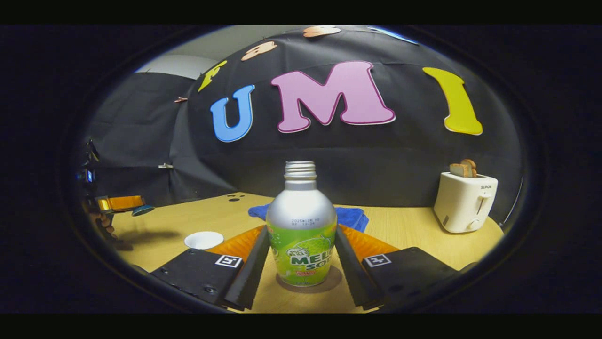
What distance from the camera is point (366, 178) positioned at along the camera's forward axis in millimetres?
457

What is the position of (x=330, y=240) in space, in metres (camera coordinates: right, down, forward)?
(0.028, 0.073, 0.128)

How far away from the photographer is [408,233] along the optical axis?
0.270 m

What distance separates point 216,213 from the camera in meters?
0.520

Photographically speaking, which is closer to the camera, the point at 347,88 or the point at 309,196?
the point at 309,196

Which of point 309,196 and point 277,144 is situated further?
point 277,144

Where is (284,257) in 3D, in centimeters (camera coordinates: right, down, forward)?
(-1.7, 9.6, 12.8)

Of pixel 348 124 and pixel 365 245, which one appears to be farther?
pixel 348 124

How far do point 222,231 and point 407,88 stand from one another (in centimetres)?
74.7

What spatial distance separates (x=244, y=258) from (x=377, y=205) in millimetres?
493

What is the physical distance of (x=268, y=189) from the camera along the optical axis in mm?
668

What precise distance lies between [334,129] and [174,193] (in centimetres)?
149.2

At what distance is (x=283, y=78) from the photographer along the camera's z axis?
481 millimetres

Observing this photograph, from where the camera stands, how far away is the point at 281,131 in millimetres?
551

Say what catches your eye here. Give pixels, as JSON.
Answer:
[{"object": "water bottle", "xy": [301, 230]}, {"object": "white toaster", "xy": [463, 202]}, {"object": "white round coaster", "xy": [203, 240]}, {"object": "lid", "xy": [143, 211]}]

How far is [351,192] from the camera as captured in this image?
1.628 ft

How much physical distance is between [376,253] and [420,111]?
475 mm

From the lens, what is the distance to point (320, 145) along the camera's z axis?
0.497 meters
